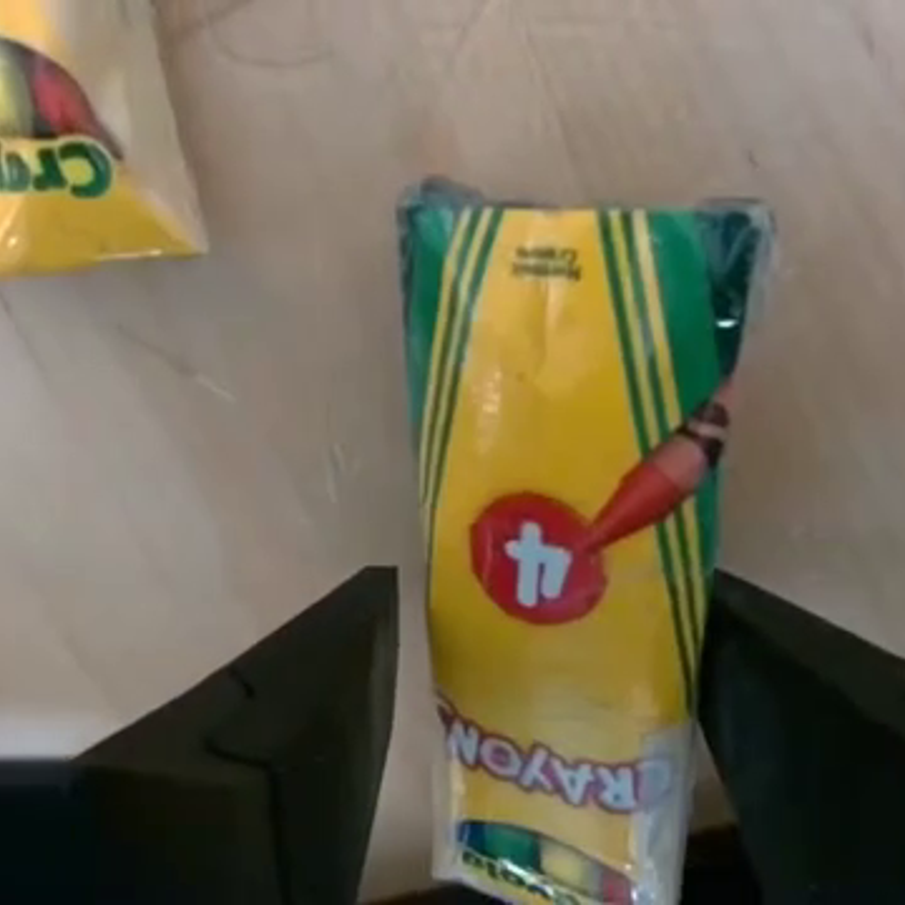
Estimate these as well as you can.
shift to point the jaws at the crayon packet at (x=569, y=534) ... right: 0.1 centimetres and up: 2.1 centimetres
the crayon packet at (x=569, y=534) range from camera ... 8.0 centimetres
